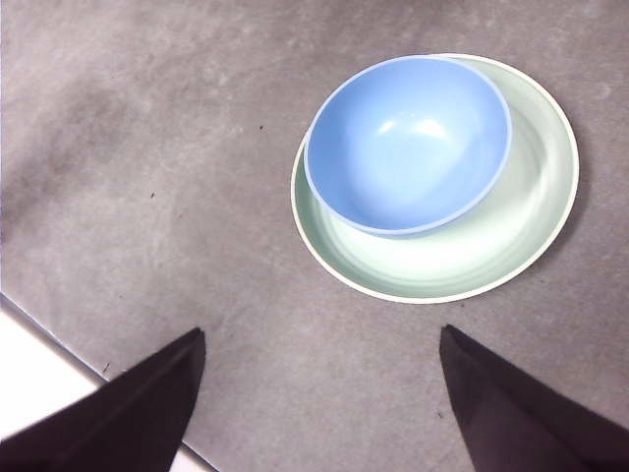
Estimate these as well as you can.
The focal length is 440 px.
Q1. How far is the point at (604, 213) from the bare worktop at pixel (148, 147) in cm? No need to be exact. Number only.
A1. 40

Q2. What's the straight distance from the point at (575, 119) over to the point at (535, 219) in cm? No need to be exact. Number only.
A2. 9

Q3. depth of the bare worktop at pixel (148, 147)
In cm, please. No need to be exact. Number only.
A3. 44

